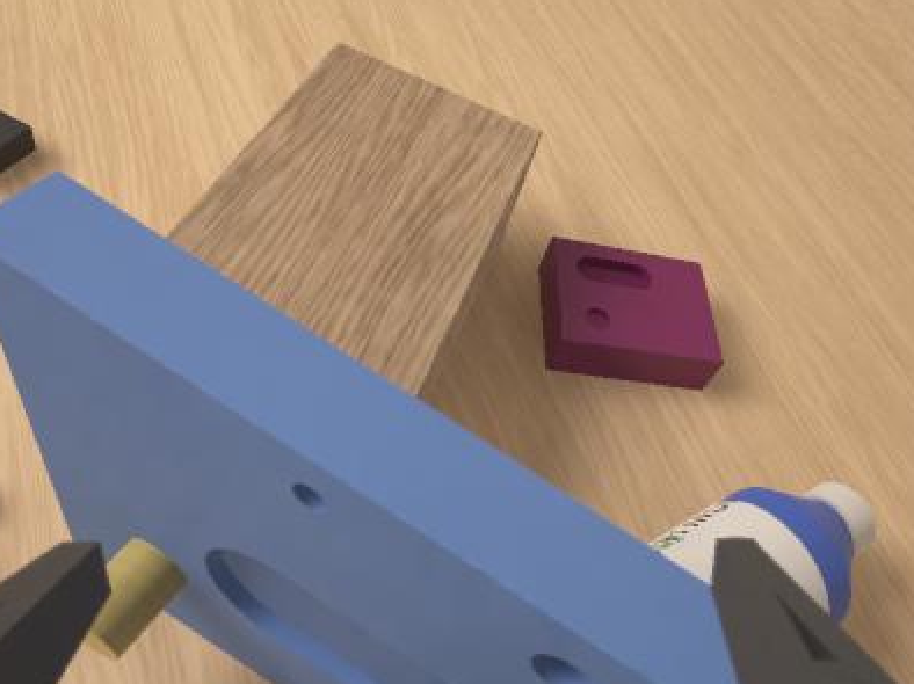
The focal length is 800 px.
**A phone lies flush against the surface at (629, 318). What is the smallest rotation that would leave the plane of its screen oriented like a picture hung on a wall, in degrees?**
90

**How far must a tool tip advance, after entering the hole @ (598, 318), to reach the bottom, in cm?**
0.3

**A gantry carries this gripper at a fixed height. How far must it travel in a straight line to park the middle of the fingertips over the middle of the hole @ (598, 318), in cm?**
22.0

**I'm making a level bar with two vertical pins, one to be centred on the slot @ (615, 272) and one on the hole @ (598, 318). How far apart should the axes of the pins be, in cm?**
3.2

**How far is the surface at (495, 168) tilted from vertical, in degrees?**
90

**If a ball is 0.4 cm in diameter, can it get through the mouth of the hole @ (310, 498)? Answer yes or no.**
Yes

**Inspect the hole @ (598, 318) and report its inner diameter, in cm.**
1.2

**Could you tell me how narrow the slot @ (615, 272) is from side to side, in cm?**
1.6

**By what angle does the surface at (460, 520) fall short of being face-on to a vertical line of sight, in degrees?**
0

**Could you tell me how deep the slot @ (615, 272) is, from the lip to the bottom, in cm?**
0.6

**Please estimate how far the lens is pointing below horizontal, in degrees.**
51

